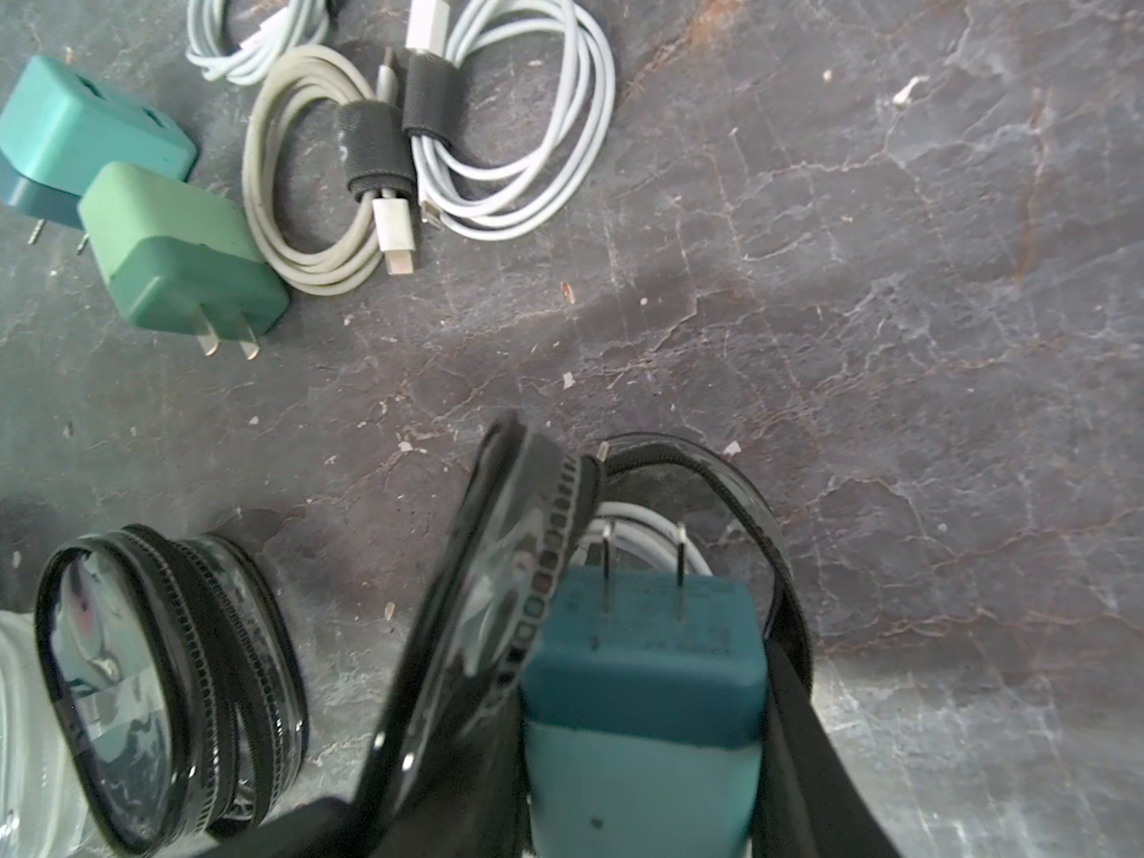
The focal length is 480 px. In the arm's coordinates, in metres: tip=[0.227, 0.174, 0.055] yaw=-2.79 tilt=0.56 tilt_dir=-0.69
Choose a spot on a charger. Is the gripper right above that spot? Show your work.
Charger: pixel (642, 668)
Going straight down, the gripper lands at: (628, 689)
Gap right in the picture ≈ 0.008 m
Gap up in the picture ≈ 0.013 m
Picture right, in the arm's axes = (cos(yaw), sin(yaw)) = (cos(-2.79), sin(-2.79)) = (-0.939, -0.344)
Picture up, in the arm's axes = (-sin(yaw), cos(yaw)) = (0.344, -0.939)
Move = gap right * picture right + gap up * picture up = 0.008 * (-0.939, -0.344) + 0.013 * (0.344, -0.939) = (-0.003, -0.015) m
New position = tip + move = (0.227, 0.174) + (-0.003, -0.015) = (0.224, 0.159) m
Distance to move = sqrt((-0.003)^2 + (-0.015)^2) = 0.015 m
Lined up (within 0.02 m)? 0.015 < 0.02, so yes
